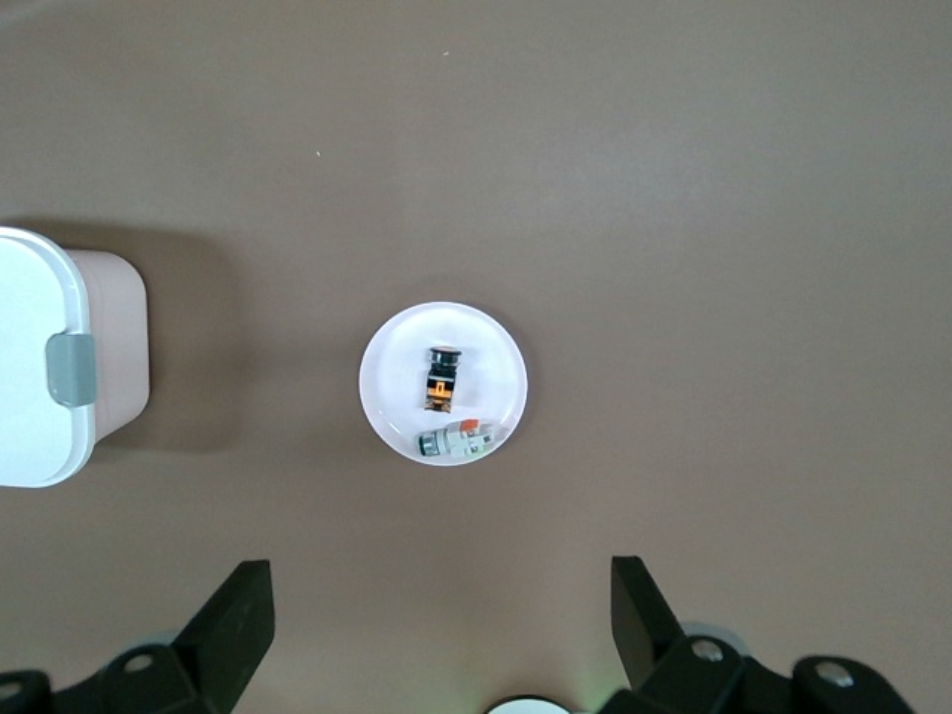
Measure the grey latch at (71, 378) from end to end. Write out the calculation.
Actual size ≈ 6.3 cm
Edge pixels: (71, 335), (71, 406)
Size in pixels = 406 - 335 = 71 px
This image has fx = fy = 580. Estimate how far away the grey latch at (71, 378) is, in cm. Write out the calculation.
Distance = focal length × actual size / size in pixels = 580 × 6.3 / 71 = 51.5 cm
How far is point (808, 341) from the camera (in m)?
0.615
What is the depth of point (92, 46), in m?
0.599
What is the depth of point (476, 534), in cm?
68.1
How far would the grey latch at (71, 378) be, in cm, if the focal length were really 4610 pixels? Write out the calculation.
Distance = focal length × actual size / size in pixels = 4610 × 6.3 / 71 = 409.1 cm
